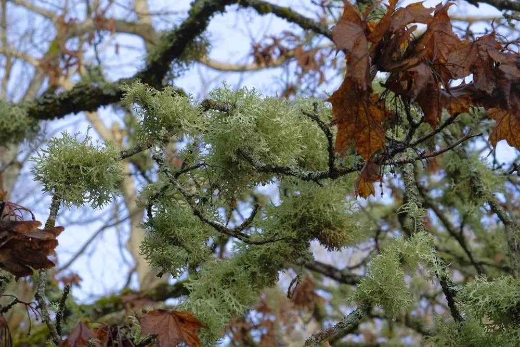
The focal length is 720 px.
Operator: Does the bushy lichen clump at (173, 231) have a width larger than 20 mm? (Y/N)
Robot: Y.
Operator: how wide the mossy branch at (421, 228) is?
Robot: 11 mm.
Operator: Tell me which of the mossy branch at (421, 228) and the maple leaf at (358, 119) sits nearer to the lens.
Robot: The maple leaf.
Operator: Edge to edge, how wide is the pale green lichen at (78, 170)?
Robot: 73 mm.
